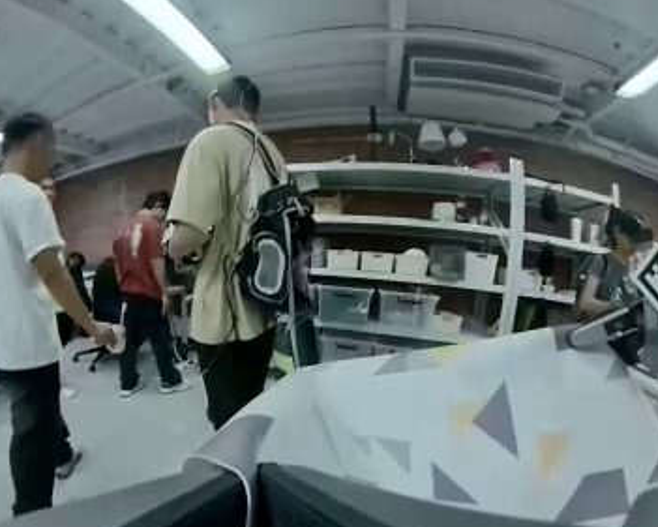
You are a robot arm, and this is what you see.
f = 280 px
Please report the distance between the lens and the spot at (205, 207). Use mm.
Depth: 721 mm.
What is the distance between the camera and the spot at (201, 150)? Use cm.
I'd estimate 74.1 cm.
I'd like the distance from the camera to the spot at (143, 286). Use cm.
The camera is 187.2 cm from the spot at (143, 286).
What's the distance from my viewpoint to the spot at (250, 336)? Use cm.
That's 80.3 cm.
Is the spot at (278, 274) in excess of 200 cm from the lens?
No
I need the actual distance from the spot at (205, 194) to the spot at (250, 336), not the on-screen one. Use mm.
I get 433 mm.
